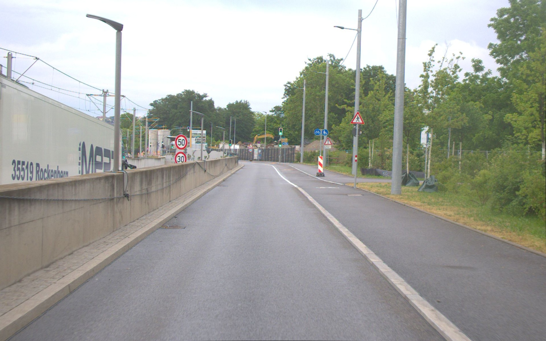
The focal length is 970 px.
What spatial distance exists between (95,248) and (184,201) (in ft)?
43.5

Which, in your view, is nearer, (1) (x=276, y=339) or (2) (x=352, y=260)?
(1) (x=276, y=339)

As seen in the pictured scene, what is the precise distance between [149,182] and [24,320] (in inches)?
473

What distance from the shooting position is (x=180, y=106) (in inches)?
1461

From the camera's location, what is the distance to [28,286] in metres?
9.84

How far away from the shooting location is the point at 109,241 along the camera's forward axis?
577 inches

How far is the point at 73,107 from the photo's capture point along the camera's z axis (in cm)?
2069

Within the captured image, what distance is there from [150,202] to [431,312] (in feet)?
39.0

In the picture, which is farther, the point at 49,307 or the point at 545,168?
the point at 545,168

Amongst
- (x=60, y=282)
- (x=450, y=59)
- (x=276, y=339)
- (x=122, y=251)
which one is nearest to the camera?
(x=276, y=339)

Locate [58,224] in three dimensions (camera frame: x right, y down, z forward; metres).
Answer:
(-2.53, 0.67, 11.57)

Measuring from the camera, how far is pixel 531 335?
313 inches

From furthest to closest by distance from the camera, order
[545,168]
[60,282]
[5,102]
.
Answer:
1. [545,168]
2. [5,102]
3. [60,282]

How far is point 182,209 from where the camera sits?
23209 millimetres

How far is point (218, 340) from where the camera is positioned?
7.92 metres

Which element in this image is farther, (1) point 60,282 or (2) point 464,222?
(2) point 464,222

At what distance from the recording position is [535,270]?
40.4ft

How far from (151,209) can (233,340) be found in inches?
500

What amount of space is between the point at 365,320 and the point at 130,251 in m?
6.03

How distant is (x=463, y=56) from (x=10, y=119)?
83.5 ft

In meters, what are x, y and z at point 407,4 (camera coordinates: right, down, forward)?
(4.70, -5.55, 33.51)

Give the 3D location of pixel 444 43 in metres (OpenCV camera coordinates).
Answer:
(6.67, -4.73, 37.46)

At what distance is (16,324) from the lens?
782 cm
